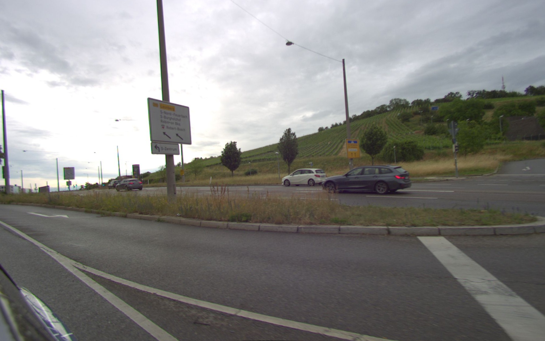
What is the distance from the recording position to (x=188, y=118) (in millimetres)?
13683

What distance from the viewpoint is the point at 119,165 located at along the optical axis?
76924 mm

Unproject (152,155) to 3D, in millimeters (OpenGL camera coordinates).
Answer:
(-4794, 585, -11737)

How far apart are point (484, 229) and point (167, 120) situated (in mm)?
11670

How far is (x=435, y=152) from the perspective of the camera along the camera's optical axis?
5621 centimetres

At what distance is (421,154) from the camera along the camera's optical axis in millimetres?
54960

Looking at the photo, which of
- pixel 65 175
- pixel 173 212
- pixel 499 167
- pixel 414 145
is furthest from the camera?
pixel 65 175

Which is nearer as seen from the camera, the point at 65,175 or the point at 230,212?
the point at 230,212

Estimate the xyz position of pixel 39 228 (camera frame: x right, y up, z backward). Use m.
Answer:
(-7.66, -1.90, -9.47)

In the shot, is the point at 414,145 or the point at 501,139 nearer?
the point at 414,145

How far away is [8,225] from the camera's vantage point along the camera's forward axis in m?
10.4

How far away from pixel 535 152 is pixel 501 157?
12378 mm

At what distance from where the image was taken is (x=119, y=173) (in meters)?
76.7

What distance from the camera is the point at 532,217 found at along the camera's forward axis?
21.2 ft

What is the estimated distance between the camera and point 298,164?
230 ft

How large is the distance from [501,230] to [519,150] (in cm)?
5955

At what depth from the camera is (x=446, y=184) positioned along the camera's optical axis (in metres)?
19.8

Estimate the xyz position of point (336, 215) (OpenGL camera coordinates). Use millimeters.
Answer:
(1892, -1230, -7835)

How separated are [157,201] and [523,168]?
1386 inches

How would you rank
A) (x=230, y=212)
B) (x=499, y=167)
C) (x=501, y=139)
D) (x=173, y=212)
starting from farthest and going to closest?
(x=501, y=139)
(x=499, y=167)
(x=173, y=212)
(x=230, y=212)

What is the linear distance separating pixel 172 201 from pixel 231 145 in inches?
1562

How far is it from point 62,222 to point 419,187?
14812 mm

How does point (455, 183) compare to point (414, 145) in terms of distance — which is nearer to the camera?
point (455, 183)
